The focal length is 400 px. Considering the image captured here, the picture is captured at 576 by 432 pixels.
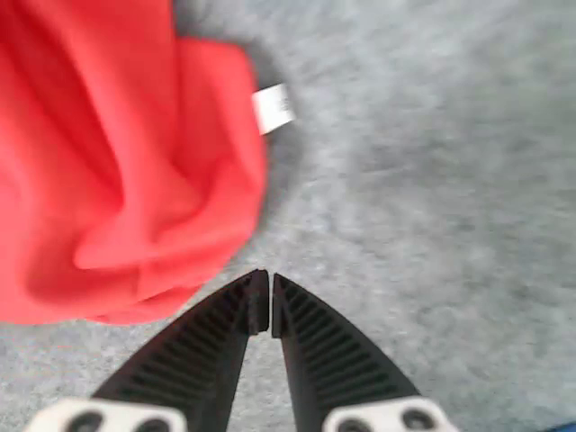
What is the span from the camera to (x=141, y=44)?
0.131m

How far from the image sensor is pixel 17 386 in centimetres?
22.3

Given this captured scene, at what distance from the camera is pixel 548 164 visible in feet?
0.552

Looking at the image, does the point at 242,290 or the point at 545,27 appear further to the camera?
the point at 545,27

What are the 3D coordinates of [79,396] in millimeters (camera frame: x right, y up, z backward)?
(-120, -99, -225)

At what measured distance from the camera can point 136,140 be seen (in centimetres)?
12.7

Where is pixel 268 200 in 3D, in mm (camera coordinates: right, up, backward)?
(-12, 7, -176)

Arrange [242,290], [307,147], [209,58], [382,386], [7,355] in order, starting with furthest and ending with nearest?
[7,355]
[307,147]
[209,58]
[242,290]
[382,386]

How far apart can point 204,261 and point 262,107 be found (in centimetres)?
6.3

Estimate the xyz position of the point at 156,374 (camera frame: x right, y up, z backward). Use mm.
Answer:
(-30, -33, -86)

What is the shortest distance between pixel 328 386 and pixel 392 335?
0.131 metres

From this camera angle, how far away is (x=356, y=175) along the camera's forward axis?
171 millimetres

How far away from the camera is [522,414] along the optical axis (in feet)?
0.756

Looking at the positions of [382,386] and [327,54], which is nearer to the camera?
[382,386]

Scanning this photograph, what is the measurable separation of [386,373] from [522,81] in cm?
12.7

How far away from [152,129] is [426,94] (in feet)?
0.332

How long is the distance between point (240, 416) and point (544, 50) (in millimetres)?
229

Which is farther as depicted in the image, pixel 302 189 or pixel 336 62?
pixel 302 189

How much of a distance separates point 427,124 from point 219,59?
0.274ft

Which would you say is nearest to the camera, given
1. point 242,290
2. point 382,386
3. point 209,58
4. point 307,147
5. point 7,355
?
point 382,386

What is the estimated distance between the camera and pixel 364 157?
167 mm

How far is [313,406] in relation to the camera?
0.267ft

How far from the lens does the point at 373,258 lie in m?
0.188
